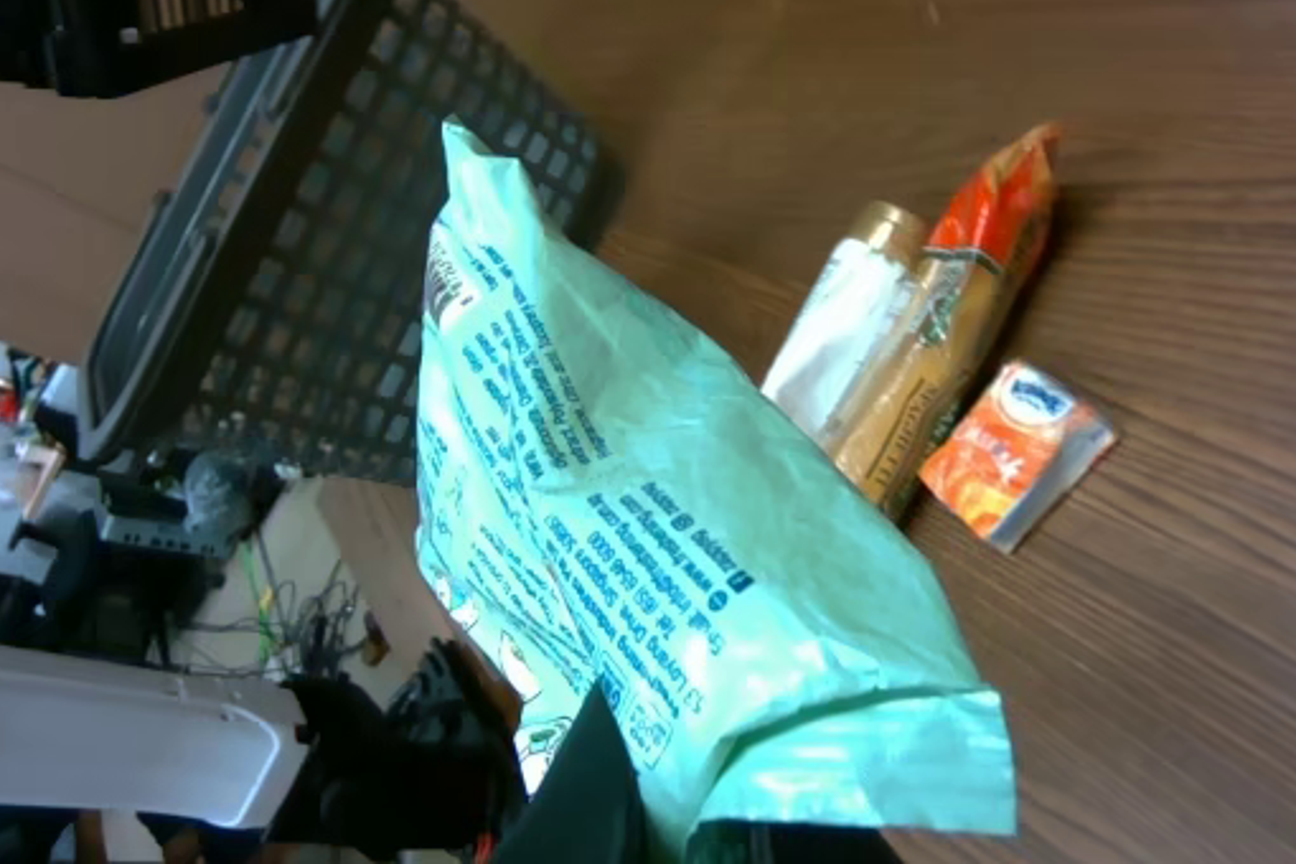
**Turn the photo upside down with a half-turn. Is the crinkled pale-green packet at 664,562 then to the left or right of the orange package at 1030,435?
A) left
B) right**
B

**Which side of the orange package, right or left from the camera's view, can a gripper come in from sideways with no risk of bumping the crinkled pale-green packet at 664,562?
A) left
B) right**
B

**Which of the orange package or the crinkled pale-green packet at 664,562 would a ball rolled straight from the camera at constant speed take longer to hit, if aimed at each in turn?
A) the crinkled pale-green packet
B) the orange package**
B

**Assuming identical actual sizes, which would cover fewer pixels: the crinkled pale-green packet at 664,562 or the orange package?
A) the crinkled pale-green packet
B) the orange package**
B

